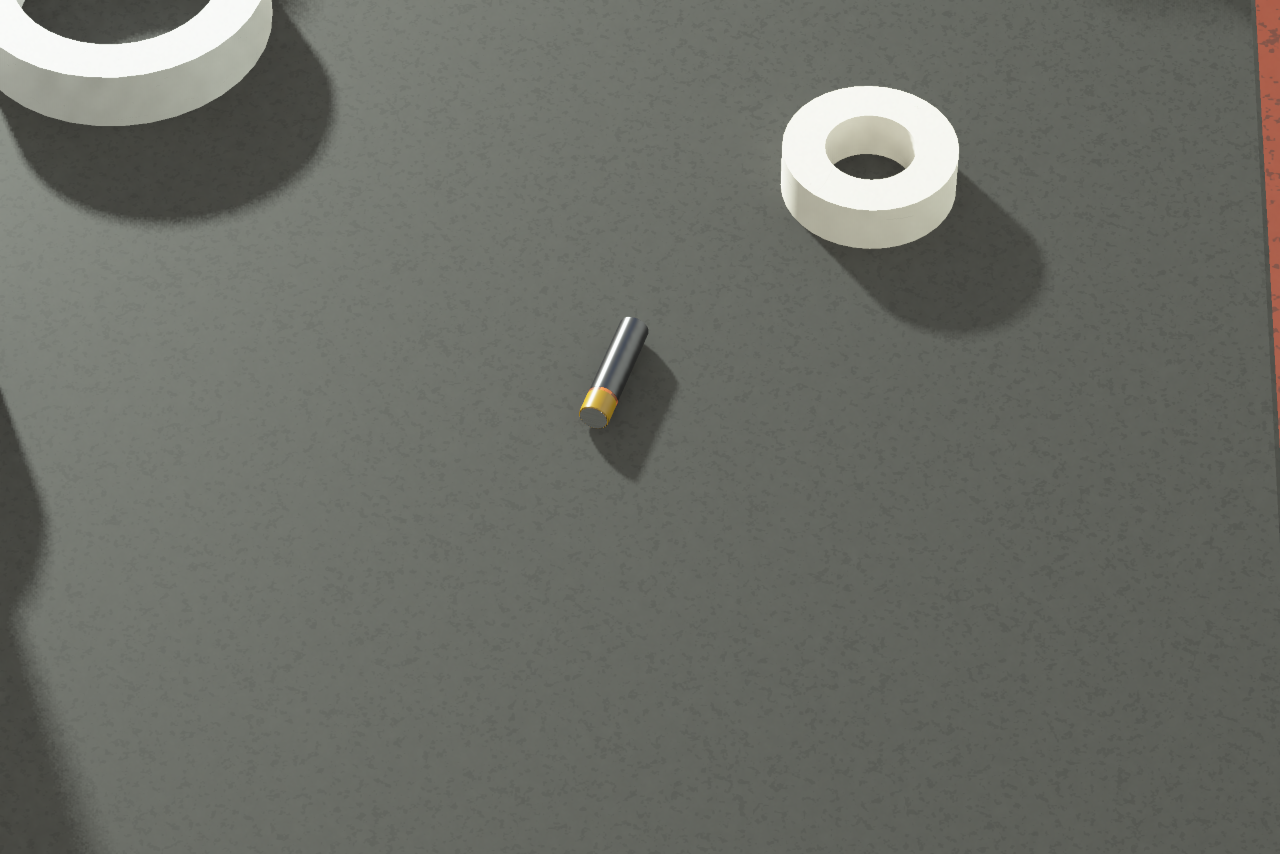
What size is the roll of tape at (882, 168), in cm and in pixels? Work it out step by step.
Physical span: about 6.1 cm
Edges: (782, 160), (956, 174)
Span in pixels = sqrt((956 - 782)^2 + (174 - 160)^2) = 175 px
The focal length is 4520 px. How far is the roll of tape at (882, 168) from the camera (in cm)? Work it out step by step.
Depth = focal length * physical span / span in pixels = 4520 * 6.1 / 175 = 157.6 cm
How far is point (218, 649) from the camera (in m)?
1.454
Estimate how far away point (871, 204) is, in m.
1.563
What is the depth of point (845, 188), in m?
1.568
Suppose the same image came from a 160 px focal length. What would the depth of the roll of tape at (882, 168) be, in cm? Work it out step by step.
Depth = focal length * physical span / span in pixels = 160 * 6.1 / 175 = 5.6 cm
